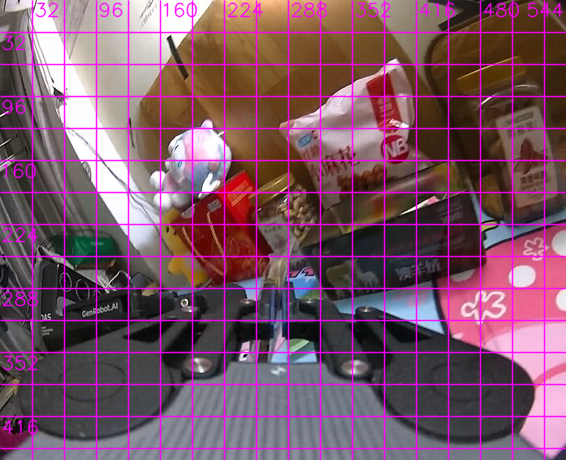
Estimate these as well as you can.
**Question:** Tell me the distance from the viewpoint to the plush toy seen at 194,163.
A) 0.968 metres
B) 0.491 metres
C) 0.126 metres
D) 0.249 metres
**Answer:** B) 0.491 metres

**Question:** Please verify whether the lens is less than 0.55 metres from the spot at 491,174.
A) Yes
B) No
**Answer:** A) Yes

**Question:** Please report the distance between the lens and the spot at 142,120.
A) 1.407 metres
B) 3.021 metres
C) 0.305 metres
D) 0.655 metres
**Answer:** D) 0.655 metres

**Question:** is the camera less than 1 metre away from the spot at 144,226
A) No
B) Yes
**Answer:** B) Yes

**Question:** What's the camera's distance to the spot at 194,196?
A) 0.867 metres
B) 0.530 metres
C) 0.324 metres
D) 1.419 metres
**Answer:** B) 0.530 metres

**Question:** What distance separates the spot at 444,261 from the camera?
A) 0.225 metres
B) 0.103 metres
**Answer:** A) 0.225 metres

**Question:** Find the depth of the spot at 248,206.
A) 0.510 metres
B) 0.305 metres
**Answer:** A) 0.510 metres

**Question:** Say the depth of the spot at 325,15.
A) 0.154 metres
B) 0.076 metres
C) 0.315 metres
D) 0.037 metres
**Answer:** C) 0.315 metres

